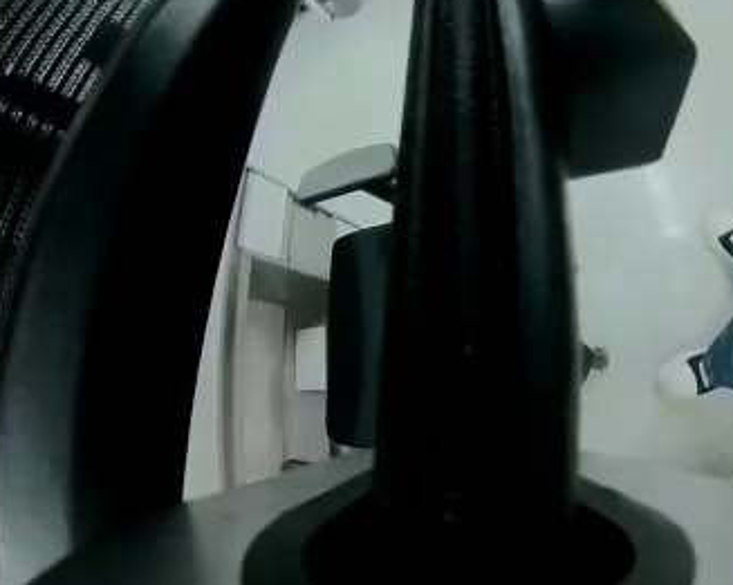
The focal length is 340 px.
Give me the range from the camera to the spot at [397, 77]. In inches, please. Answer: approx. 60 inches
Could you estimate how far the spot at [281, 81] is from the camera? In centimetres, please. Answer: approx. 232 centimetres
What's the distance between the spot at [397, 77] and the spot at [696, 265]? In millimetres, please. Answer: approx. 1544 millimetres
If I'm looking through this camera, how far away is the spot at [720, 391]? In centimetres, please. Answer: approx. 57 centimetres
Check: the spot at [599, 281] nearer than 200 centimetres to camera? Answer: yes
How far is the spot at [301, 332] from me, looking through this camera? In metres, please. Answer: approx. 1.16 metres
